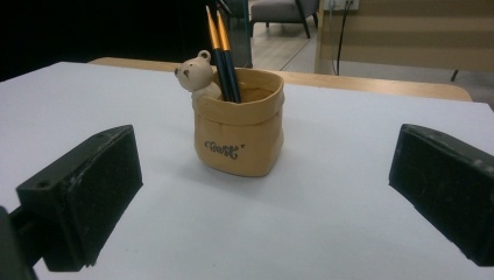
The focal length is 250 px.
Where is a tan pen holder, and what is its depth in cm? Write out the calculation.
Position in the image: (239, 131)
Edges: (195, 122), (281, 122)
Size in pixels = 281 − 195 = 86 px
True size ≈ 7.4 cm
Distance from the camera = focal length × true size / size in pixels = 250 × 7.4 / 86 = 21.5 cm
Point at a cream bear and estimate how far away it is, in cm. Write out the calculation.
Position in the image: (195, 71)
Edges: (180, 83), (212, 73)
Size in pixels = √((212 − 180)² + (83 − 73)²) = 34 px
True size ≈ 2.6 cm
Distance from the camera = focal length × true size / size in pixels = 250 × 2.6 / 34 = 19.1 cm
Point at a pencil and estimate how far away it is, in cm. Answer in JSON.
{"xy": [221, 30], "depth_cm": 23.2}
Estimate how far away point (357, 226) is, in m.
0.179
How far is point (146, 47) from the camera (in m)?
1.499
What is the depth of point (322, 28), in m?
1.409
